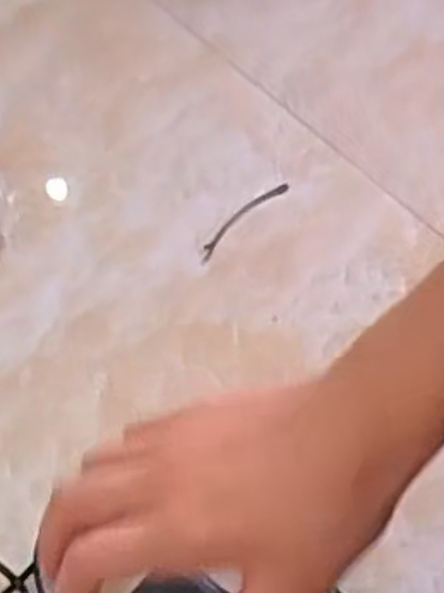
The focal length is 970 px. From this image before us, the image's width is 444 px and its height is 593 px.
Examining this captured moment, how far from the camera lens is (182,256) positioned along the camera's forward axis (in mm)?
487

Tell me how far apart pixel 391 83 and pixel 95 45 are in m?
0.164

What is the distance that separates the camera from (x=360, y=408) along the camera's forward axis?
29.9cm

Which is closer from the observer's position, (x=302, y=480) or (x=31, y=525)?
(x=302, y=480)

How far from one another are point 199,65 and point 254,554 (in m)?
0.310

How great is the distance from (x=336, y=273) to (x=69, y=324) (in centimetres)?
13.5

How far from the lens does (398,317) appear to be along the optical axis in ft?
1.051

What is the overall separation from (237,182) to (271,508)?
23.5cm

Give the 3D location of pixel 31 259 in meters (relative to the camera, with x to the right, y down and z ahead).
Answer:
(-0.095, -0.018, 0.483)

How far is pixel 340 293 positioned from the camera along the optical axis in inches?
18.84

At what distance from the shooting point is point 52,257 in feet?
1.592

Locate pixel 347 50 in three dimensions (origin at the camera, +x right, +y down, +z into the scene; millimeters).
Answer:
(68, -133, 526)

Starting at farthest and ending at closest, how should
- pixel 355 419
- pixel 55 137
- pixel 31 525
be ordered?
pixel 55 137
pixel 31 525
pixel 355 419

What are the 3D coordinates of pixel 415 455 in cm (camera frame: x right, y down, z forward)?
(6.1, 5.0, 30.4)

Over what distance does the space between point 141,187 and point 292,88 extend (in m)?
0.097

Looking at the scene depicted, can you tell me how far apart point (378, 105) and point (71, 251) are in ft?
0.592

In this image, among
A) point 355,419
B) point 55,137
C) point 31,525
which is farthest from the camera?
point 55,137

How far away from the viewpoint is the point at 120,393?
17.86 inches

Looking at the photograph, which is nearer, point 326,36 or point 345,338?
point 345,338

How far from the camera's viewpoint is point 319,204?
49.5 cm

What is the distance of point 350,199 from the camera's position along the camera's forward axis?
1.631 ft

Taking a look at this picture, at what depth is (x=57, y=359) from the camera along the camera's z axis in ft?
1.522

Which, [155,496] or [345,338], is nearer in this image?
[155,496]
